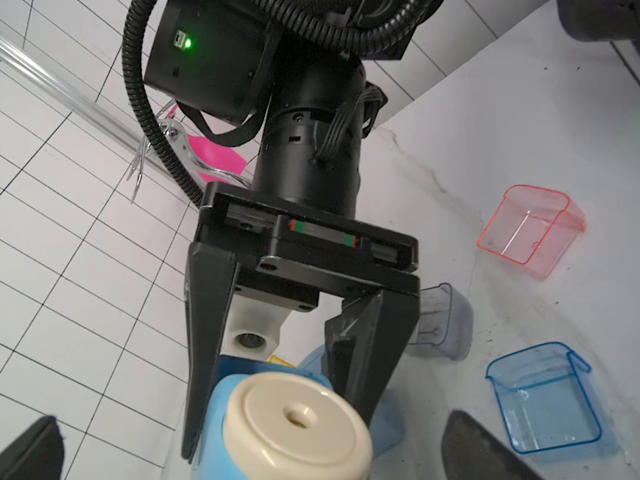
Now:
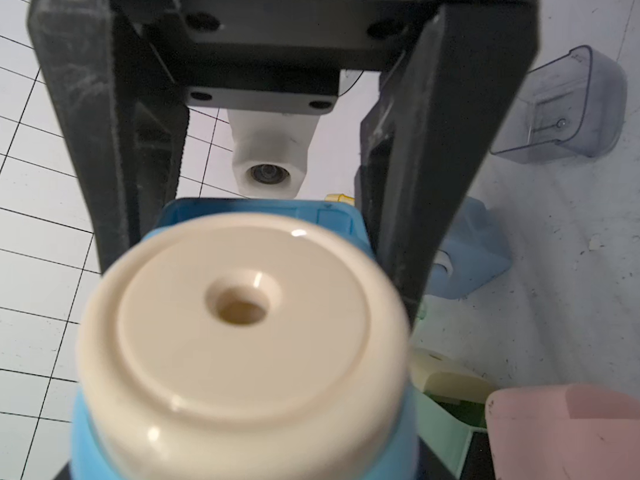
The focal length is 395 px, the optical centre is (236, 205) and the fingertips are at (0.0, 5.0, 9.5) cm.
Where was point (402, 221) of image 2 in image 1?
[359, 391]
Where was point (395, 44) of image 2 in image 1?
[356, 293]
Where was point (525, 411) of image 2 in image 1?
out of view
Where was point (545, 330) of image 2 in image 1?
out of view
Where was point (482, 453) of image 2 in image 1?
out of view
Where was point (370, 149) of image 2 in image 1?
[334, 341]
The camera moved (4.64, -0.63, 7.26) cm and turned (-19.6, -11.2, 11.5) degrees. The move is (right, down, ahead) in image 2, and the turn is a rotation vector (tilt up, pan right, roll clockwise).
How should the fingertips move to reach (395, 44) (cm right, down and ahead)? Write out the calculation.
Same point in image 1: (356, 293)
Lens distortion: small, but non-square pixels can throw off triangulation
Estimated depth ≈ 7.9 cm
Right of the camera ≈ 3.2 cm
Down from the camera ≈ -3.0 cm
Offset = (right, down, depth) - fingertips = (3.2, -3.0, 7.9) - (0.0, 5.0, 9.5) = (3.2, -8.0, -1.6) cm
Would closing now pinch that exact spot? no
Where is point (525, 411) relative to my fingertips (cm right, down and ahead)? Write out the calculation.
Same point in image 1: out of view, so can't triangulate
Estimated depth ≈ 17.2 cm
Right of the camera ≈ 12.5 cm
Down from the camera ≈ 8.4 cm
Offset = (right, down, depth) - fingertips = (12.5, 8.4, 17.2) - (0.0, 5.0, 9.5) = (12.5, 3.4, 7.7) cm
Would closing now pinch that exact spot? no
